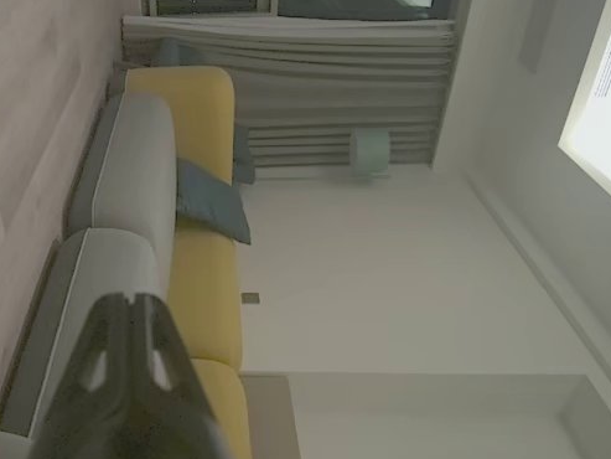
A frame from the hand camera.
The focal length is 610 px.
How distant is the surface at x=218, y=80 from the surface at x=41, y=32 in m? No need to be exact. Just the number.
1.5

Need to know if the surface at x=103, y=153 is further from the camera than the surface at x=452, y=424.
No.

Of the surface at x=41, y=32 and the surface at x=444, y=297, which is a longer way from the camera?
surface at x=444, y=297

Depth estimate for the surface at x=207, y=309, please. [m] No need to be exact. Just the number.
2.6

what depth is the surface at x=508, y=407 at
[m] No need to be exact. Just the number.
3.4

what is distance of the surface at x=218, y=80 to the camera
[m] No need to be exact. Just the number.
3.3

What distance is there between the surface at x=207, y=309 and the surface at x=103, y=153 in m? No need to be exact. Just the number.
0.8

